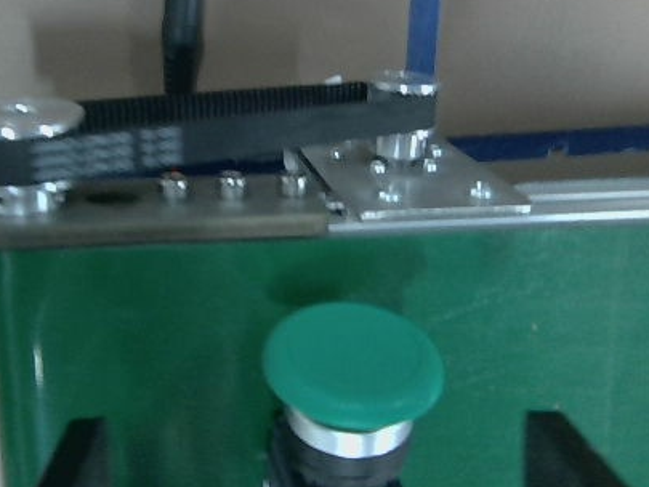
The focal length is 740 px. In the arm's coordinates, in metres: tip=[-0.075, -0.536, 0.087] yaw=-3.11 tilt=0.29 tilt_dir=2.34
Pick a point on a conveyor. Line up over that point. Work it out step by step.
Conveyor: at (137, 346)
Where the gripper would land: (310, 437)
Gap right in the image ≈ -0.036 m
Gap up in the image ≈ 0.011 m
Image right, in the arm's axes = (cos(yaw), sin(yaw)) = (cos(-3.11), sin(-3.11)) = (-1.000, -0.032)
Image up, in the arm's axes = (-sin(yaw), cos(yaw)) = (0.032, -1.000)
Move = gap right × image right + gap up × image up = -0.036 × (-1.000, -0.032) + 0.011 × (0.032, -1.000) = (0.036, -0.010) m
New position = tip + move = (-0.075, -0.536) + (0.036, -0.010) = (-0.039, -0.546) m
Distance to move = √(0.036² + (-0.010)²) = 0.037 m
Lined up before moving (within 0.02 m)? 0.037 ≥ 0.02, so no
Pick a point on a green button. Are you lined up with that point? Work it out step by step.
Green button: at (353, 370)
Where the gripper would land: (310, 437)
Gap right in the image ≈ 0.009 m
Gap up in the image ≈ 0.014 m
Image right, in the arm's axes = (cos(yaw), sin(yaw)) = (cos(-3.11), sin(-3.11)) = (-1.000, -0.032)
Image up, in the arm's axes = (-sin(yaw), cos(yaw)) = (0.032, -1.000)
Move = gap right × image right + gap up × image up = 0.009 × (-1.000, -0.032) + 0.014 × (0.032, -1.000) = (-0.009, -0.014) m
New position = tip + move = (-0.075, -0.536) + (-0.009, -0.014) = (-0.084, -0.550) m
Distance to move = √((-0.009)² + (-0.014)²) = 0.017 m
Lined up (within 0.02 m)? 0.017 < 0.02, so yes
